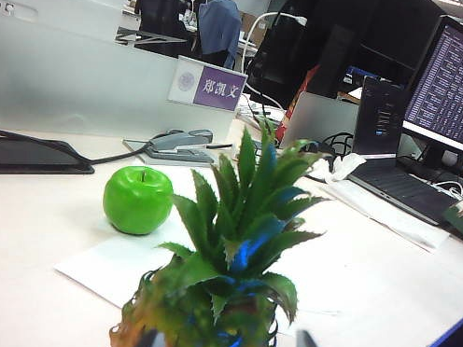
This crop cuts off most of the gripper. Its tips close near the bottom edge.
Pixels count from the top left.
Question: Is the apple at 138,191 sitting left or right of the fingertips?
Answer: left

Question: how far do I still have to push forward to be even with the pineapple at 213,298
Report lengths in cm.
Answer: 10.2 centimetres

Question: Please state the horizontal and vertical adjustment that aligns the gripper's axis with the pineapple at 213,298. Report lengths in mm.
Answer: 23 millimetres to the left, 95 millimetres down

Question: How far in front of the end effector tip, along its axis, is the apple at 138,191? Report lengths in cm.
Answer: 33.3 centimetres

